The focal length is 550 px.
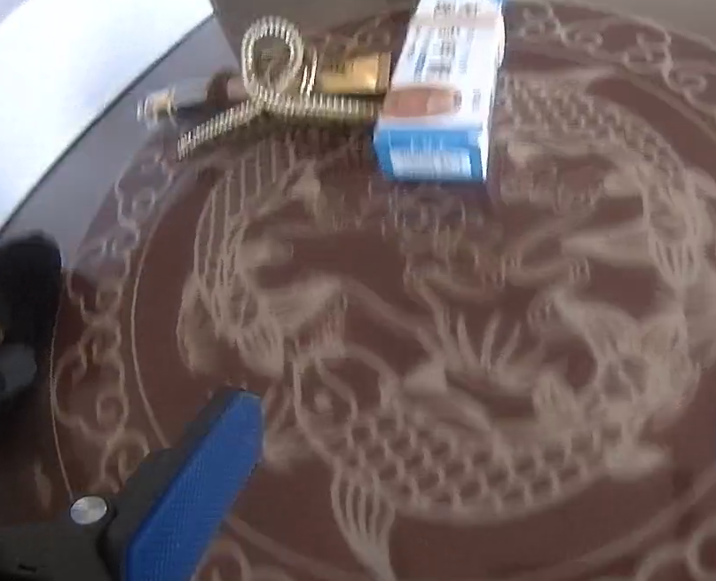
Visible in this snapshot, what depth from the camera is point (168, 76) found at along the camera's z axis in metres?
0.335

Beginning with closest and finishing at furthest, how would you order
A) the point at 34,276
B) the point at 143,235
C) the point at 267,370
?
the point at 267,370, the point at 34,276, the point at 143,235

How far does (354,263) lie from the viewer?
0.197 metres

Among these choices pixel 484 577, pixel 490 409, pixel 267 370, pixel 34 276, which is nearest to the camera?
pixel 484 577

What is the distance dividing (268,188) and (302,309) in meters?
0.068

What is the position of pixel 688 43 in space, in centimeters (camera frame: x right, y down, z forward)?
(15.4, -11.9, 20.6)

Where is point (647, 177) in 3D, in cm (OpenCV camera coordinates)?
(10.4, -4.0, 17.4)

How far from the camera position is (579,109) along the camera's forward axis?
0.666 feet

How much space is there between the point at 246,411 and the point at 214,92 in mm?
196

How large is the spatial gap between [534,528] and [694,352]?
69 mm

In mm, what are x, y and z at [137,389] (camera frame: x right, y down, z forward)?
(-87, 39, 198)

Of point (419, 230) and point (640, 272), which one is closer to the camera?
point (640, 272)

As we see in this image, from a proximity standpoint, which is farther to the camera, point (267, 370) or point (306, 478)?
point (267, 370)

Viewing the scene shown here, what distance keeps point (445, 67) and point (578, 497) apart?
0.165 metres

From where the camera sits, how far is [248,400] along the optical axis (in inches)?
4.57

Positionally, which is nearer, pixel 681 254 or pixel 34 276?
pixel 681 254

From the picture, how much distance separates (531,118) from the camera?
0.685 ft

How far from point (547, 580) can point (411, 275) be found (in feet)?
0.351

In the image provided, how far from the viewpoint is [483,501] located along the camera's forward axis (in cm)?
13.8

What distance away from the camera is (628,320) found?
0.150 meters

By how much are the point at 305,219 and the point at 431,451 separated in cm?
10.7

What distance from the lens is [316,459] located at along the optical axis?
0.161 m

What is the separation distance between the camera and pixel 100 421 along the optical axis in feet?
0.643
